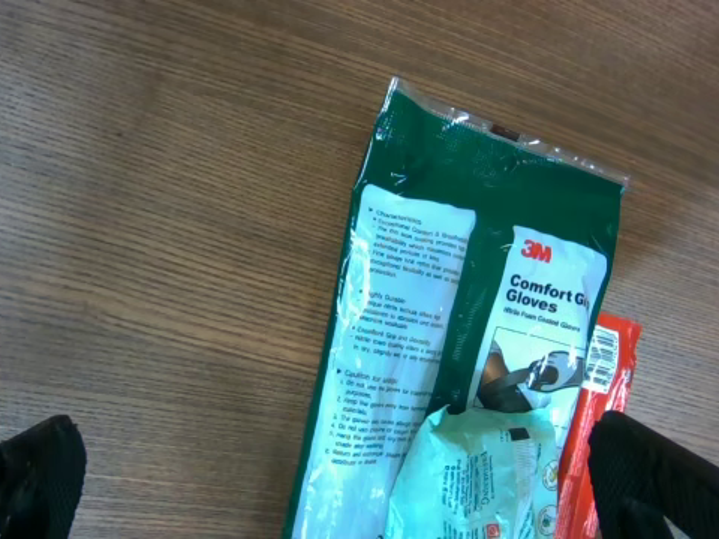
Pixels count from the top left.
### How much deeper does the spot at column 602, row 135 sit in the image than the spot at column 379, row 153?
approx. 1.8 inches

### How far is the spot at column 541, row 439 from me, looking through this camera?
approx. 8.0 inches

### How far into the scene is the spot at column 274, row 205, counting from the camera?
approx. 7.9 inches

